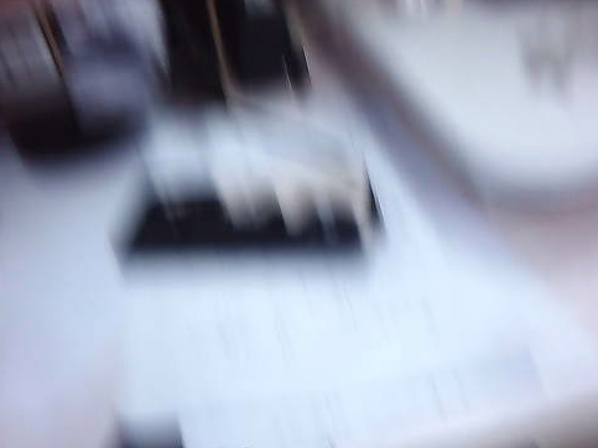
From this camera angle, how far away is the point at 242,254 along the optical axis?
13.85 inches

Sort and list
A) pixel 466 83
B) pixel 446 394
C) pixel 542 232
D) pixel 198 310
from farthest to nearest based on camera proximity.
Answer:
pixel 466 83, pixel 542 232, pixel 198 310, pixel 446 394

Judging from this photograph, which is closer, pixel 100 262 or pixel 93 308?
pixel 93 308

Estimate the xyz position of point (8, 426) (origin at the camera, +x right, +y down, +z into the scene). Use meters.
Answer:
(-0.147, 0.102, 0.280)

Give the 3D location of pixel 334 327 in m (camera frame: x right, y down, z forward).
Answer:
(0.020, 0.058, 0.312)

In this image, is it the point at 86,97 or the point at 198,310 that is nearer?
the point at 198,310

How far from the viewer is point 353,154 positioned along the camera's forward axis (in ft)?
1.48

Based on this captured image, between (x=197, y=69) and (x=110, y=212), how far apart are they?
14.8cm

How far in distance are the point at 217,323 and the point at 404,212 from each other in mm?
152

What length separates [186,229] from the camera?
0.37 metres

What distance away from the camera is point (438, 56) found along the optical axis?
1.449ft

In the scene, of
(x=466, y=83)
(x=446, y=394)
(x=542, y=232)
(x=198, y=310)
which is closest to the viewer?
(x=446, y=394)

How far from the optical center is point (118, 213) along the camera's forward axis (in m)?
0.41

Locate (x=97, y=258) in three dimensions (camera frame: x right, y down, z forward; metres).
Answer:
(-0.136, 0.023, 0.377)

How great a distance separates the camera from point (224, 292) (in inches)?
13.38

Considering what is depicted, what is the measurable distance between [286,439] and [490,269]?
0.529 feet

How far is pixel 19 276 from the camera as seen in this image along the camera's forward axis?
1.211 feet

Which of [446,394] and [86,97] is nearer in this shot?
[446,394]

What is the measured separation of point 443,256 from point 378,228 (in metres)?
0.05

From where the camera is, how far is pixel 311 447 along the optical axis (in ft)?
0.85

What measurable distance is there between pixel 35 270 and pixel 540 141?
32.9 centimetres

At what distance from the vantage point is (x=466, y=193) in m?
0.40

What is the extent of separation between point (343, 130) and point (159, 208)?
17.7cm
